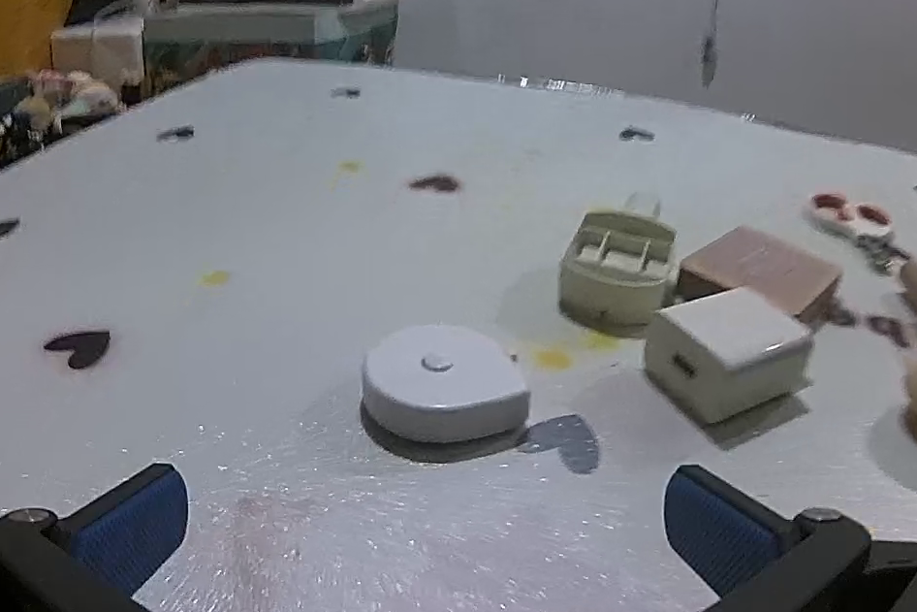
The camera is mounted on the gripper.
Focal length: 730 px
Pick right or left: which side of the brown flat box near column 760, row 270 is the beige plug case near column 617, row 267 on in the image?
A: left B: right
A
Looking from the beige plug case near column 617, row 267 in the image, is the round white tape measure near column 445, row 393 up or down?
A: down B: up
A
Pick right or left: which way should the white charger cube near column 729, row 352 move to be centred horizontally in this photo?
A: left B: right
A
